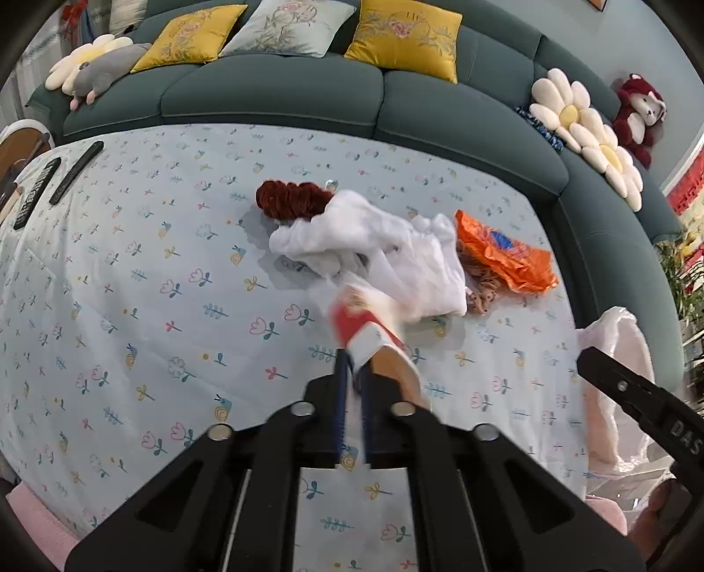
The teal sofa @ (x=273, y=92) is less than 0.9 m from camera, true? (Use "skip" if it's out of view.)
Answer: Yes.
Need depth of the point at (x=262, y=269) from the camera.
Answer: The camera is 0.230 m from the point at (x=262, y=269).
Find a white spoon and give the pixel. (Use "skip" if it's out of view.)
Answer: skip
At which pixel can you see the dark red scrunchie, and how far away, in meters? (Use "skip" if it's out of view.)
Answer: (x=290, y=200), 0.225 m
